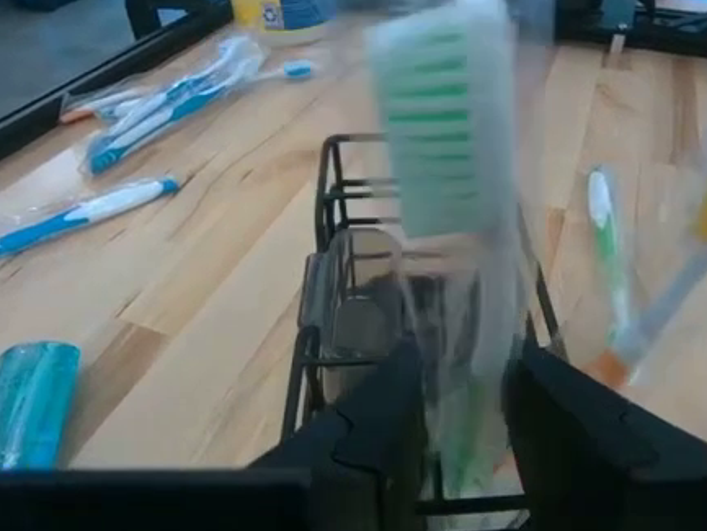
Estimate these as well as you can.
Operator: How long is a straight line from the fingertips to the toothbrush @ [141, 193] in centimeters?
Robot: 31.3 centimetres.
